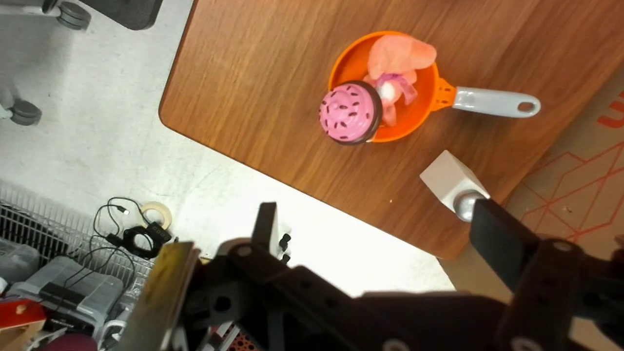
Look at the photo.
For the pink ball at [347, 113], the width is 46 millimeters.
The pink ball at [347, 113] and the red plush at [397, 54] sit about 58 millimeters from each other.
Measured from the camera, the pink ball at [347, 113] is 255 millimeters away.
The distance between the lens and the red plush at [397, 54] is 262 millimeters.
